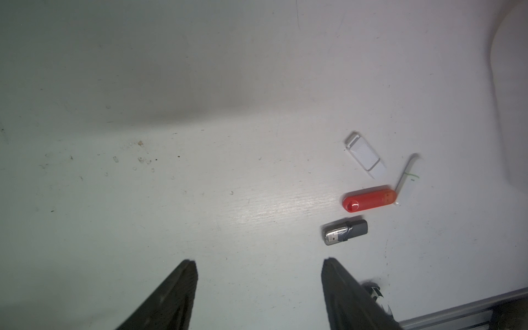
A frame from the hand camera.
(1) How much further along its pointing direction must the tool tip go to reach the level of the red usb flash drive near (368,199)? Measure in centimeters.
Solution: 11.0
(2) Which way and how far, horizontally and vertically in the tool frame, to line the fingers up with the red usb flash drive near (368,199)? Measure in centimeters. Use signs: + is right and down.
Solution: [12.3, 4.3]
